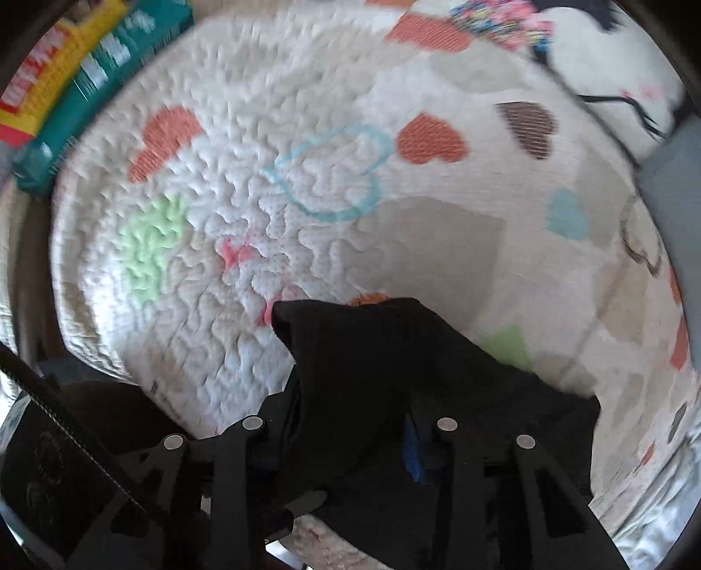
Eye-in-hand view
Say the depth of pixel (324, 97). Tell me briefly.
Its depth is about 176 mm.
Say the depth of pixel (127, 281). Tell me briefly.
Its depth is about 179 mm.
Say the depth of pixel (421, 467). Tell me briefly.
Its depth is about 70 mm.
